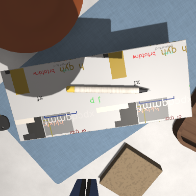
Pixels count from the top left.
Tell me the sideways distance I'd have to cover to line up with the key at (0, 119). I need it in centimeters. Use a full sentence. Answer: In the left-right direction, the key at (0, 119) is displaced from the claw by 18 cm left.
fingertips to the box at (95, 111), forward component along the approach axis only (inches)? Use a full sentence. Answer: In the gripper's forward direction, the gap from the tips to the box at (95, 111) measures 6 in.
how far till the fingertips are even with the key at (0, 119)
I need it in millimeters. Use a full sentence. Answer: The remaining forward travel before the fingers are even with the key at (0, 119) is 229 mm.
